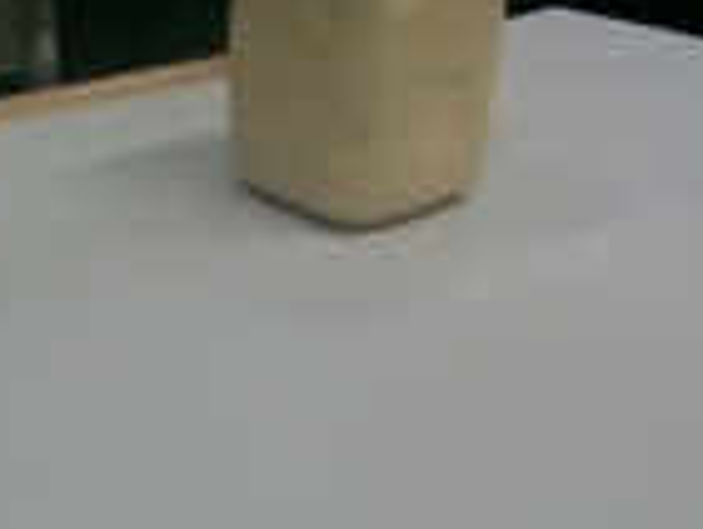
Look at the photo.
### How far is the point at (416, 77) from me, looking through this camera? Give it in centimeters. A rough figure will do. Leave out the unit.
39

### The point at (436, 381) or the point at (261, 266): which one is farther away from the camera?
point at (261, 266)

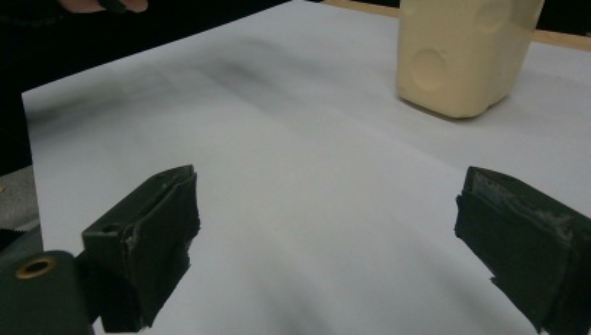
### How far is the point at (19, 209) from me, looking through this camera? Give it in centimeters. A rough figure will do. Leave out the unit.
122

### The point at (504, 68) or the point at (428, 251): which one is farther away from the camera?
point at (504, 68)

